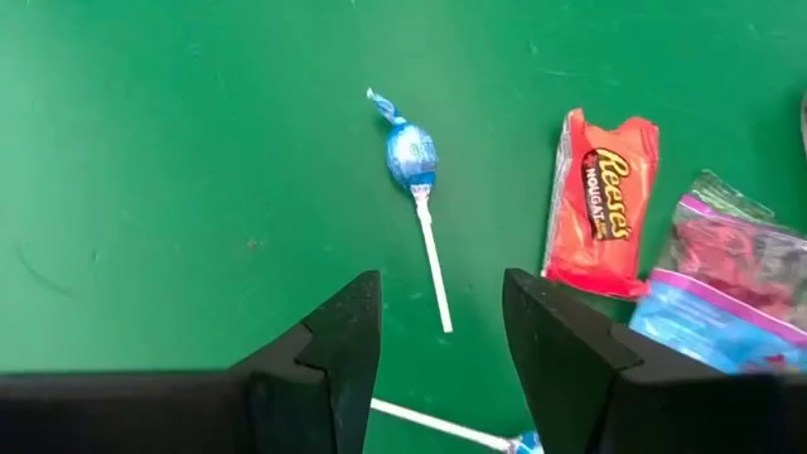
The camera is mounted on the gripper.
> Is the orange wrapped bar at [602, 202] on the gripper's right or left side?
right
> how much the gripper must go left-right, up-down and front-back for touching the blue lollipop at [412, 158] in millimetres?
left by 7, up by 27, forward by 53
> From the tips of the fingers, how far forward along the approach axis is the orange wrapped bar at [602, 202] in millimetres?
41
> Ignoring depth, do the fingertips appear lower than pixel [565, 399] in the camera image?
no
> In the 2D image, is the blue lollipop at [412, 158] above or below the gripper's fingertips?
above
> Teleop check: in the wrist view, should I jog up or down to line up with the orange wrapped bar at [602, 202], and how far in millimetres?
up by 14
